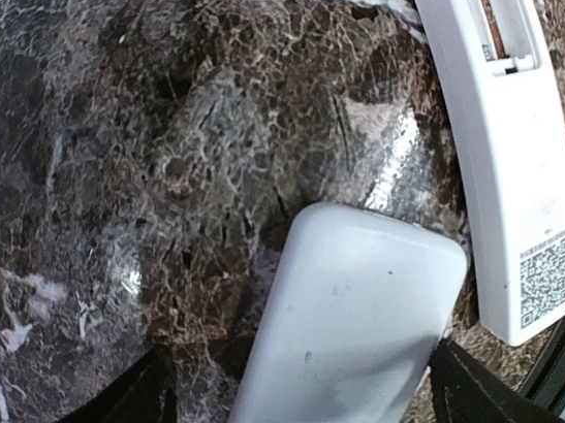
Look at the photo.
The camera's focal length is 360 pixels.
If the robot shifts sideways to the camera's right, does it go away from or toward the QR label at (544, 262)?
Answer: toward
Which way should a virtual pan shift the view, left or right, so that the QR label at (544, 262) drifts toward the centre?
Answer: right
